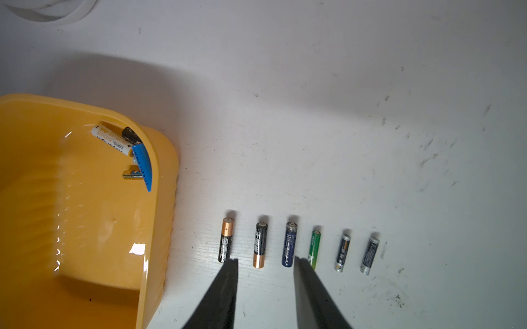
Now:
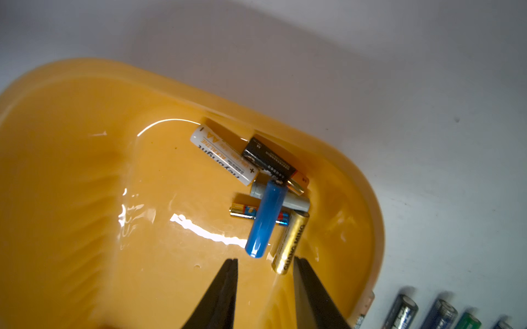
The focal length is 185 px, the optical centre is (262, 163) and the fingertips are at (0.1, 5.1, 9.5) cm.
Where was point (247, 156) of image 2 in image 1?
[125, 138]
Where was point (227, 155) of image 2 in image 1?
[112, 138]
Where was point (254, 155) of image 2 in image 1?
[128, 137]
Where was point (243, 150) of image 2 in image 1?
[122, 134]
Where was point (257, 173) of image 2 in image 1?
[132, 147]
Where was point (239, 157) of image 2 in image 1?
[121, 139]
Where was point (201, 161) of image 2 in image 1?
[103, 147]
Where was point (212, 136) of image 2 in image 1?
[103, 130]
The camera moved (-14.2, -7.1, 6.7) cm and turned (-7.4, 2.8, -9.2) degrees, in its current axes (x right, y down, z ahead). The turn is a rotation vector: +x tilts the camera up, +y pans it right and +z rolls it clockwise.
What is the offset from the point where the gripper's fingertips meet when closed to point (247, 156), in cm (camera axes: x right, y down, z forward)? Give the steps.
Same point in image 1: (125, 138)
Lens distortion: small
With the camera's turn undone = (125, 138) rotated by (7.4, -2.8, 9.2) degrees = (114, 87)
Shift in x = 114 - 247 = -133 px
Pixels from centre = 114 - 262 = -148 px
Depth = (focal length * move right - pixels from centre * move ahead) / shift = (185 * (-14.2) - (-148) * 6.7) / (-133) = (-2627 - (-991.6)) / (-133) = -1635.4 / (-133) = 12.3 cm
Right of the camera = (x - centre x) * depth / focal length = (247 - 262) * 12.3 / 185 = -1.0 cm
Down from the camera = (y - centre y) * depth / focal length = (156 - 163) * 12.3 / 185 = -0.5 cm
From the fingertips = (right, down, depth) - fingertips = (-1.0, -0.5, 12.3) - (0.1, 5.1, 9.5) = (-1.1, -5.6, 2.8) cm
Between the fingers? no
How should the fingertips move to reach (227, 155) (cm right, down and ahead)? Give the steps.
Same point in image 1: (112, 138)
Lens distortion: small
With the camera's turn undone = (112, 138) rotated by (7.4, -2.8, 9.2) degrees = (99, 85)
Shift in x = 99 - 227 = -128 px
Pixels from centre = 99 - 262 = -163 px
Depth = (focal length * move right - pixels from centre * move ahead) / shift = (185 * (-14.2) - (-163) * 6.7) / (-128) = (-2627 - (-1092.1)) / (-128) = -1534.9 / (-128) = 12.0 cm
Right of the camera = (x - centre x) * depth / focal length = (227 - 262) * 12.0 / 185 = -2.3 cm
Down from the camera = (y - centre y) * depth / focal length = (155 - 163) * 12.0 / 185 = -0.5 cm
From the fingertips = (right, down, depth) - fingertips = (-2.3, -0.5, 12.0) - (0.1, 5.1, 9.5) = (-2.4, -5.6, 2.5) cm
Between the fingers? no
